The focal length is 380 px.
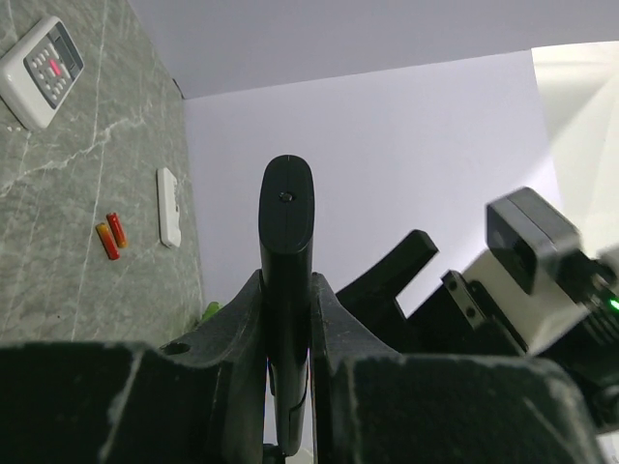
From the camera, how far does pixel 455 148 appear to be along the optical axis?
908 millimetres

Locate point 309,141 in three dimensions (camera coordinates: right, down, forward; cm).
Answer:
(0.2, -22.2, 90.7)

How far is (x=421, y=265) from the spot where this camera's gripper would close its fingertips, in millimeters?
114

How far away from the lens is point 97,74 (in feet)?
1.533

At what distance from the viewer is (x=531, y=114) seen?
926 millimetres

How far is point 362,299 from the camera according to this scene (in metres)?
0.240

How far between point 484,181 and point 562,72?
1.480ft

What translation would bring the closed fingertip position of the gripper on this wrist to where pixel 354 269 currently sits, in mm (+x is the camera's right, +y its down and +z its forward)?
(110, 60, 704)

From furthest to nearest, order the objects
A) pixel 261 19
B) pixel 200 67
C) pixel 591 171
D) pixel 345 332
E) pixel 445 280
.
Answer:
1. pixel 591 171
2. pixel 200 67
3. pixel 261 19
4. pixel 445 280
5. pixel 345 332

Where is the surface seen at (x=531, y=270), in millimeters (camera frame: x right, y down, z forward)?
(108, 17, 182)

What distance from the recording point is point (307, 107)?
0.923 m

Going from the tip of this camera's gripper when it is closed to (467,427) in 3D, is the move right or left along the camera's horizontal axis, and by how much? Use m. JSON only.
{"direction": "right", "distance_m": 0.019}

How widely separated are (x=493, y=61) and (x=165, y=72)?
79.1cm

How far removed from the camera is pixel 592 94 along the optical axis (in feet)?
3.373

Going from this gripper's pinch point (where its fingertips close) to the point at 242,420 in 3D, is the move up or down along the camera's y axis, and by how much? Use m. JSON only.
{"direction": "down", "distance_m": 0.018}

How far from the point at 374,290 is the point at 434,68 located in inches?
34.79

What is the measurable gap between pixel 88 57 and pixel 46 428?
539mm

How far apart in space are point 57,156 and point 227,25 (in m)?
0.511

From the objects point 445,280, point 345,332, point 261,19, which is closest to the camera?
point 345,332

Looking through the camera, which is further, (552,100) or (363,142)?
(552,100)

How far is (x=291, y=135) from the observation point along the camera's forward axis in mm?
909

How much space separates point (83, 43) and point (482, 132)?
836 mm

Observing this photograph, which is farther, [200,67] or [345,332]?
[200,67]

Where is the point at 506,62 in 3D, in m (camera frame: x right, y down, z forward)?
(0.502, -0.437, 0.950)

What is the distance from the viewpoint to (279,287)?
97 mm

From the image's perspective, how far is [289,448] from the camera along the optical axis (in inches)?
7.34

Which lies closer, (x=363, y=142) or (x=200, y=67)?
(x=200, y=67)
